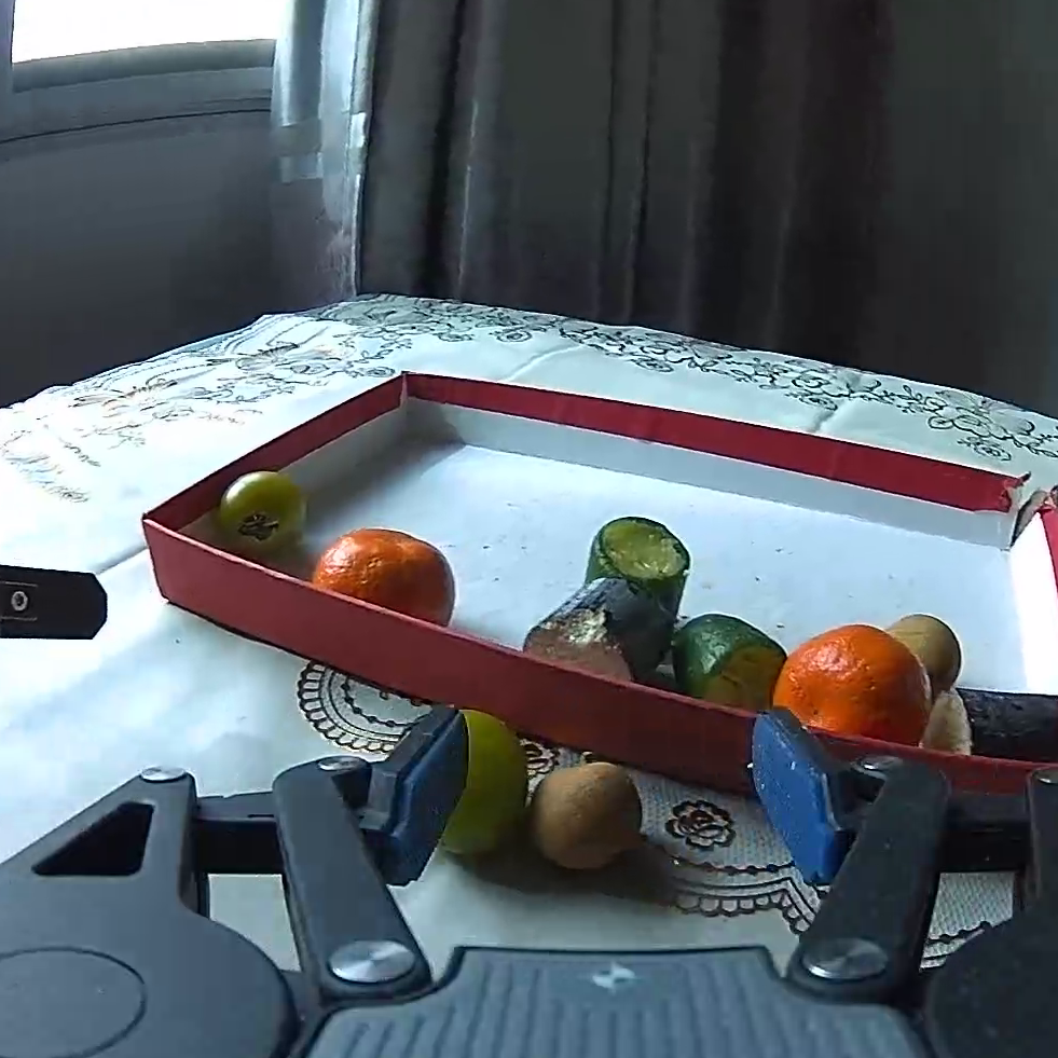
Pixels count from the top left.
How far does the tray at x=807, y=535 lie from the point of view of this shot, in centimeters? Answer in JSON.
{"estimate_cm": 33.7}
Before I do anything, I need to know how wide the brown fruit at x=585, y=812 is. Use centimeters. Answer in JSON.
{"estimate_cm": 2.6}
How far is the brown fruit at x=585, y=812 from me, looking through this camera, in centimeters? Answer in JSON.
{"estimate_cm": 17.4}
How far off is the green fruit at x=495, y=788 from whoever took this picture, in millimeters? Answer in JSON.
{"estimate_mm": 179}
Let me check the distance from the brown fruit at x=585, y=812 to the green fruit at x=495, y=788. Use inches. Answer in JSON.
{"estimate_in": 0.9}
